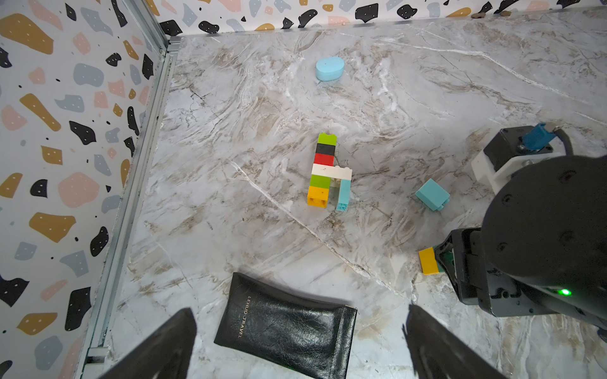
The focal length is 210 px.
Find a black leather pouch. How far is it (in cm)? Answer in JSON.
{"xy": [296, 330], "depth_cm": 27.9}
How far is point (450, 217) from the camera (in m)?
0.346
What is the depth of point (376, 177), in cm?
37.5
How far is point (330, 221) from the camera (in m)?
0.349
